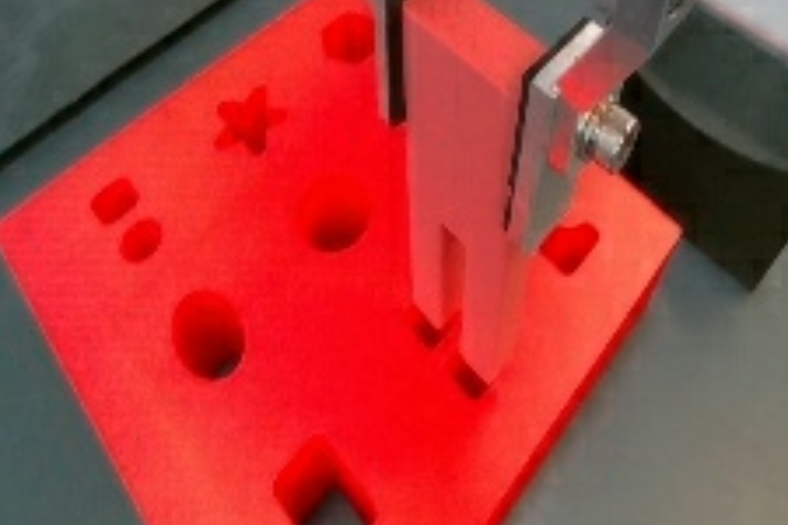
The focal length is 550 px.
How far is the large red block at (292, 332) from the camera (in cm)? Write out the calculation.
True span: about 23.2 cm
Edges: (79, 169), (510, 499)
Apparent span = sqrt((510 - 79)^2 + (499 - 169)^2) = 543 px
Distance from the camera = focal length * true span / apparent span = 550 * 23.2 / 543 = 23.5 cm
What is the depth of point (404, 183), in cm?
26.4
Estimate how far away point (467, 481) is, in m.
0.20
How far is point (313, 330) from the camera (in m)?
0.23
